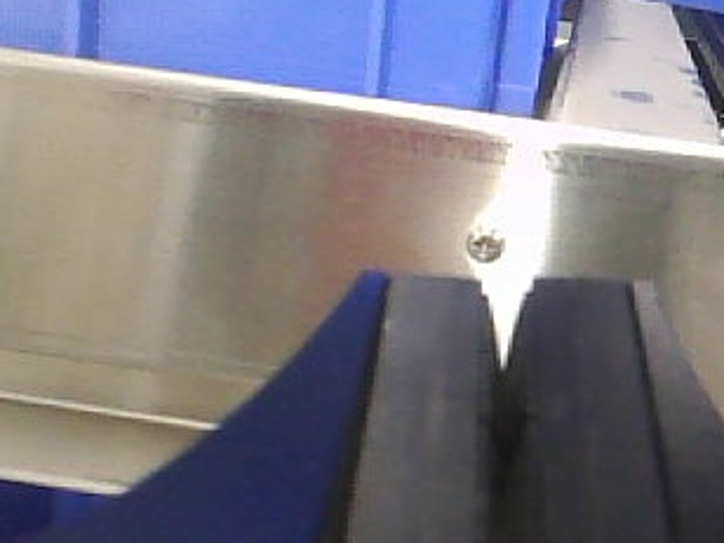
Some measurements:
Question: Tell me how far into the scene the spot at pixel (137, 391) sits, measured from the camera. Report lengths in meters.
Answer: about 0.278 meters

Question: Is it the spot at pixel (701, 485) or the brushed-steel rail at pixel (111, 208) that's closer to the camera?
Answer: the spot at pixel (701, 485)

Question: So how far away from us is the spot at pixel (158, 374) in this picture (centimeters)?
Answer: about 27.6 centimeters

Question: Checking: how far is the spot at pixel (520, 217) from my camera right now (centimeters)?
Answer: about 25.9 centimeters

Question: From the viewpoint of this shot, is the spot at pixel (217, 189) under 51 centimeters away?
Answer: yes

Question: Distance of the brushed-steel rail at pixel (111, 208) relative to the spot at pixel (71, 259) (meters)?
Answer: about 0.015 meters

